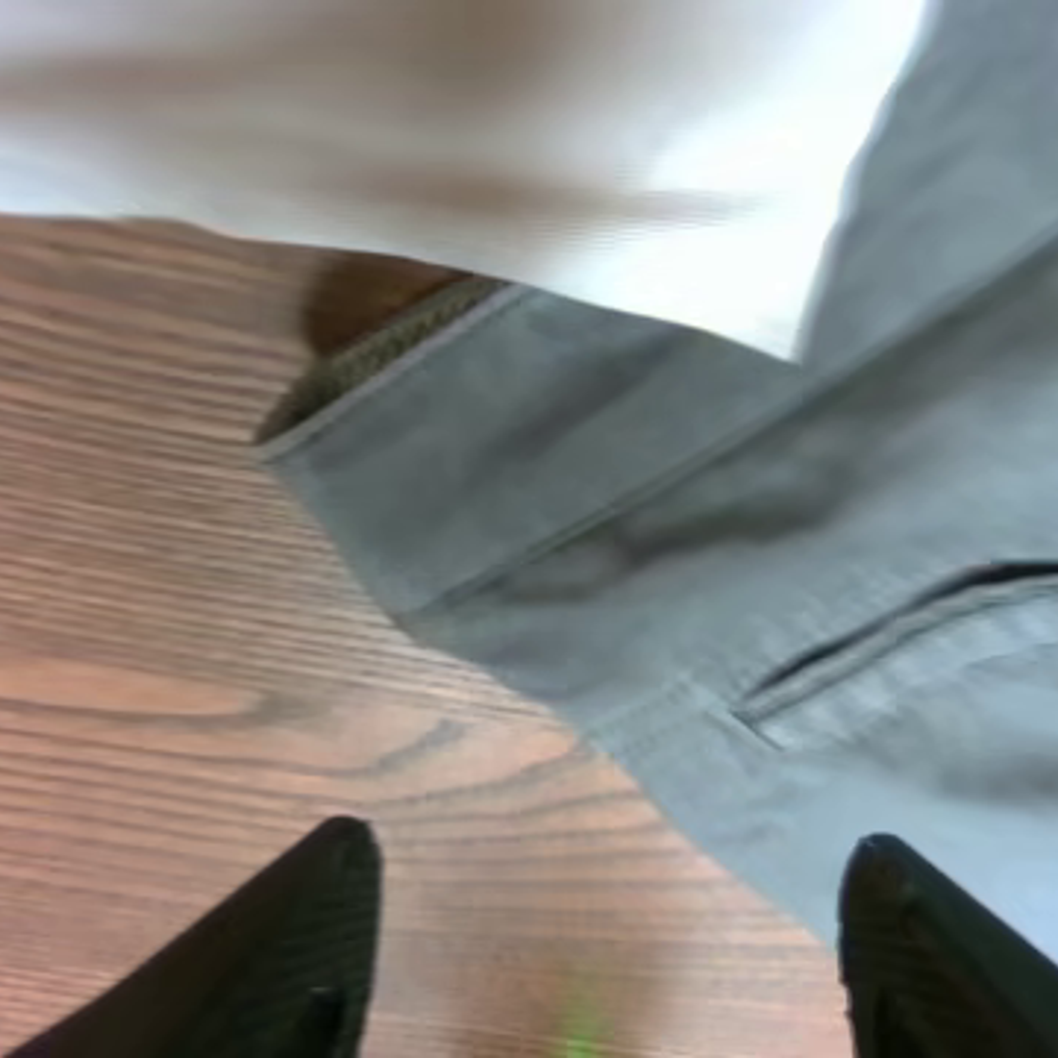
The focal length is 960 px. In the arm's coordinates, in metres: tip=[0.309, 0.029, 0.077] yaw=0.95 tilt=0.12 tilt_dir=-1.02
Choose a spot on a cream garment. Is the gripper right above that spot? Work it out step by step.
Cream garment: pixel (592, 148)
Where the gripper would land: (634, 478)
Error right in the image ≈ -0.005 m
Error up in the image ≈ 0.060 m
Image right, in the arm's axes = (cos(yaw), sin(yaw)) = (cos(0.95), sin(0.95)) = (0.582, 0.813)
Image up, in the arm's axes = (-sin(yaw), cos(yaw)) = (-0.813, 0.582)
Move = error right × image right + error up × image up = -0.005 × (0.582, 0.813) + 0.060 × (-0.813, 0.582) = (-0.052, 0.031) m
Target = tip + move = (0.309, 0.029) + (-0.052, 0.031) = (0.257, 0.060) m
Length of the move = √((-0.052)² + 0.031²) = 0.061 m
Lined up (within 0.02 m)? 0.061 ≥ 0.02, so no
